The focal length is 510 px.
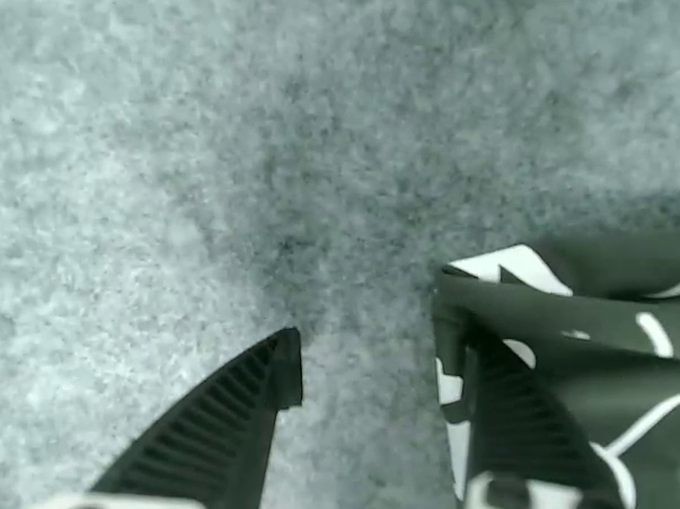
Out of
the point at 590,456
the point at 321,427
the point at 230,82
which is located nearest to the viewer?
the point at 590,456

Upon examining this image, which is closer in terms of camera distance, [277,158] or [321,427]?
[277,158]

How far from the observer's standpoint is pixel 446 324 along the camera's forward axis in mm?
119

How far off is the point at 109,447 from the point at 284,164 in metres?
0.089

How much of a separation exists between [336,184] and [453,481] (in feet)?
0.292

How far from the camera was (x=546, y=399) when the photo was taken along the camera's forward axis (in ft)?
0.319

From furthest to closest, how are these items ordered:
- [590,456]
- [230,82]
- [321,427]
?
[321,427], [230,82], [590,456]

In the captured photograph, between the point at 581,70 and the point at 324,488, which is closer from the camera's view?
the point at 581,70

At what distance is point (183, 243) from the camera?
4.60 inches

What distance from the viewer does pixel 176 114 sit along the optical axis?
108 millimetres

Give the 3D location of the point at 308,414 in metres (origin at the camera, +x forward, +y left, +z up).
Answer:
(0.133, 0.008, -0.042)

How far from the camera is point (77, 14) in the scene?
101mm

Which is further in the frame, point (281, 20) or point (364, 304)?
point (364, 304)

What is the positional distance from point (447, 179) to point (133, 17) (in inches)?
2.87

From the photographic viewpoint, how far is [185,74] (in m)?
0.105

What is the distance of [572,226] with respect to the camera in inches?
4.68

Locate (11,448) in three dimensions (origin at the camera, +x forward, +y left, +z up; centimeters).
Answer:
(13.3, 8.7, -5.1)

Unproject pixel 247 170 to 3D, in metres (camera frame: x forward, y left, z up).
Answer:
(0.112, 0.020, 0.019)

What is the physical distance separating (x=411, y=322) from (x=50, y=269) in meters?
0.086

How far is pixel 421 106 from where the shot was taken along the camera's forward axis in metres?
0.109

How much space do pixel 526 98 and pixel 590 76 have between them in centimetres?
1.4

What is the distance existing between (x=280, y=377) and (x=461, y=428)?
4.8 cm

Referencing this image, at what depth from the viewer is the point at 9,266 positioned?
11.7 centimetres
